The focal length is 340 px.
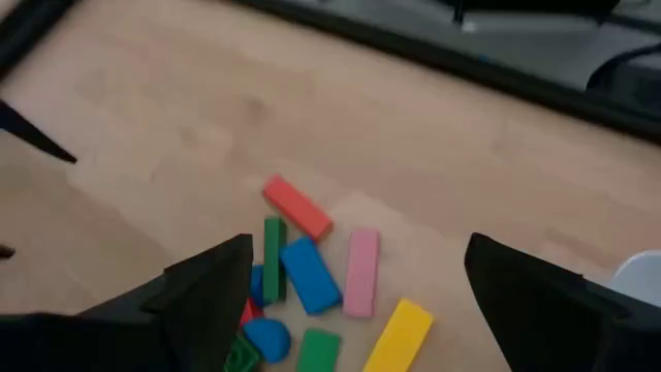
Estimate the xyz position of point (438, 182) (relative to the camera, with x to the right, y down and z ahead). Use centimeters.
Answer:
(10.1, -0.4, 31.7)

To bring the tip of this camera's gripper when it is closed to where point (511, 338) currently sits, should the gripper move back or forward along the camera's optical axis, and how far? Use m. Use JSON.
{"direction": "back", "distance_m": 0.026}

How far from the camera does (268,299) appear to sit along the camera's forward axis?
280mm

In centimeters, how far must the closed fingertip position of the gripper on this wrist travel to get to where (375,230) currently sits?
19.1

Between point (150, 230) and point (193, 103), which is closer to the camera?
point (150, 230)

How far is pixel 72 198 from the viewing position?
1.240 feet

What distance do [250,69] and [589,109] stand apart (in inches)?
14.10

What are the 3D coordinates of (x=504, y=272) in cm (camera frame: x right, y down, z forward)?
(4.4, 2.2, 8.6)

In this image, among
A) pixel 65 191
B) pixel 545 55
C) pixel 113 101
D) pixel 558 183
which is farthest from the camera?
pixel 545 55

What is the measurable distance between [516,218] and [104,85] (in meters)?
0.51

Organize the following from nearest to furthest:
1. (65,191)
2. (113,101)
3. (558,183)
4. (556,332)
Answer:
(556,332) → (558,183) → (65,191) → (113,101)

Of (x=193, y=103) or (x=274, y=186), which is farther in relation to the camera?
(x=193, y=103)

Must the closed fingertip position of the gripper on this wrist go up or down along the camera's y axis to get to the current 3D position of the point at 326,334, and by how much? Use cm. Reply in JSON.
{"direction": "down", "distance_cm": 10.2}

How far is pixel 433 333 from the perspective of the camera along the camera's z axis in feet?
0.89

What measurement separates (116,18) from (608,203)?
25.40 inches

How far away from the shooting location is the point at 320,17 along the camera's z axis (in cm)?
39.6

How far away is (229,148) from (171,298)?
0.32 meters

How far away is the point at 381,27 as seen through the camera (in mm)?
373

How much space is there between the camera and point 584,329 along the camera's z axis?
0.06 meters

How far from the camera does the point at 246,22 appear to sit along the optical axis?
43.5 centimetres

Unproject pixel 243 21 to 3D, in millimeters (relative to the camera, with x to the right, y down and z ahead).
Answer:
(-118, -218, 437)

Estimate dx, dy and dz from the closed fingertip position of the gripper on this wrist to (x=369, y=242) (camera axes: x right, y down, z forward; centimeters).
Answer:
(2.2, 3.0, 18.5)

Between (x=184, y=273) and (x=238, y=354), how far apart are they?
0.23 m

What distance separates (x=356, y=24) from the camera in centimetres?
38.1

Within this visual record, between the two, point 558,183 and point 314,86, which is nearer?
point 558,183

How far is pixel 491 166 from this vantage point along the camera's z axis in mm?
314

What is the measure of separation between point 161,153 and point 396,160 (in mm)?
264
